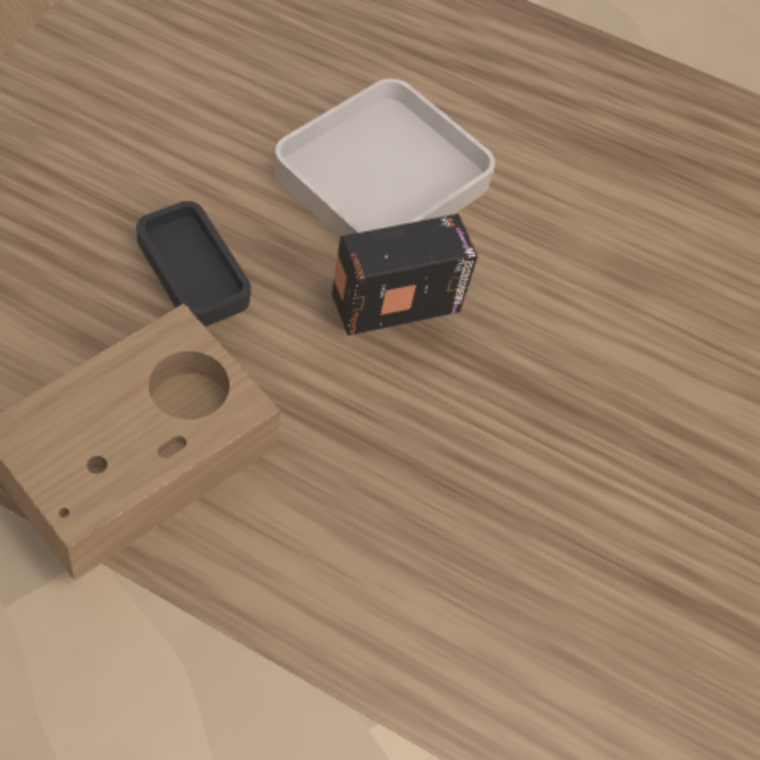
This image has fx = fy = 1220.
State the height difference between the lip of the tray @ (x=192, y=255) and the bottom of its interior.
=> 0.3 inches
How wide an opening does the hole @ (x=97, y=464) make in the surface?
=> 0.4 inches
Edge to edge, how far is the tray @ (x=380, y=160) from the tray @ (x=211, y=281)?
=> 2.0 inches
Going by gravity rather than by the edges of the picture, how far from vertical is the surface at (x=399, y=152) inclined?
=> 90°
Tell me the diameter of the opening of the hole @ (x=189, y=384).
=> 1.4 inches
